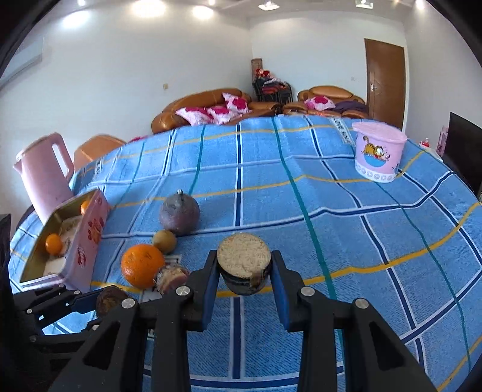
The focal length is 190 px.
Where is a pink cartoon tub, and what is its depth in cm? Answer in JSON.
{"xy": [380, 143], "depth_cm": 21.2}
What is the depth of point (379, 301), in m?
0.112
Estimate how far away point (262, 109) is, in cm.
282.7
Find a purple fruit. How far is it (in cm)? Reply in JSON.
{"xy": [179, 210], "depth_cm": 19.2}
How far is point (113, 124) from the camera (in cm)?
175.3
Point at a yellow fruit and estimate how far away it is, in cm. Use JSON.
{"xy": [164, 240], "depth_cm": 18.4}
